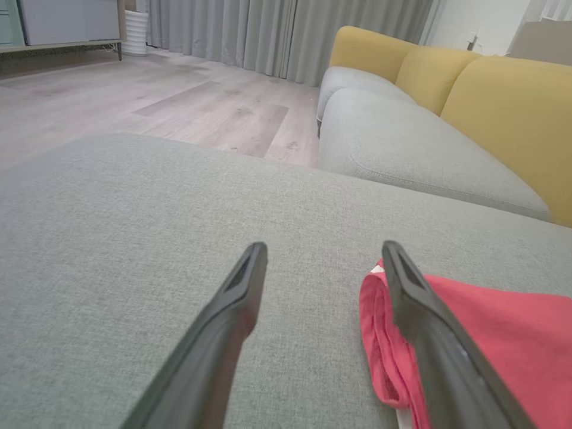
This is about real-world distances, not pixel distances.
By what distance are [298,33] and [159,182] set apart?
11.644 feet

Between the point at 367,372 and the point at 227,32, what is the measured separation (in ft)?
12.85

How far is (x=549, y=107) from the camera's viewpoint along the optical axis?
2.526 ft

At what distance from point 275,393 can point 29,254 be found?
0.700 ft

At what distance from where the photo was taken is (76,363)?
175 millimetres

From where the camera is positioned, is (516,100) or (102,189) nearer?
(102,189)

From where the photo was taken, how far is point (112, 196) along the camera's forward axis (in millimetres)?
313

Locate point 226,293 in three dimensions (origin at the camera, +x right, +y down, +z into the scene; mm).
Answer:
(-16, 22, 81)

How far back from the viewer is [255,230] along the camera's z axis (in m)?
0.29

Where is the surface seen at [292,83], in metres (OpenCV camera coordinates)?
(0.077, -1.481, 3.340)

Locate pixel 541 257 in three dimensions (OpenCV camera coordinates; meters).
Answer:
(0.324, 0.054, 0.325)

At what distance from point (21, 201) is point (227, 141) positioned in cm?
127.3

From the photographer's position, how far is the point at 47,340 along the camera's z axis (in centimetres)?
18.4

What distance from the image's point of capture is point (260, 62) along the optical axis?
11.423ft

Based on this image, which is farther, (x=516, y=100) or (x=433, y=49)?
(x=433, y=49)

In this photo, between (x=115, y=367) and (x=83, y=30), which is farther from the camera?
(x=83, y=30)

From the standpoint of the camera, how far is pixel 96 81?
6.455 ft

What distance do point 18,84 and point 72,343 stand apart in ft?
7.02

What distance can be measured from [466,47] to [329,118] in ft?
5.29

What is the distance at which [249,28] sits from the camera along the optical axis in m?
3.34

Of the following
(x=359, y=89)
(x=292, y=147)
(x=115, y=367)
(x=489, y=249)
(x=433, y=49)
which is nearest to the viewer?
(x=115, y=367)

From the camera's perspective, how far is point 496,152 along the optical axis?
966mm

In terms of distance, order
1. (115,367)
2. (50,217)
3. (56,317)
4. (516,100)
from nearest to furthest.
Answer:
(115,367) → (56,317) → (50,217) → (516,100)
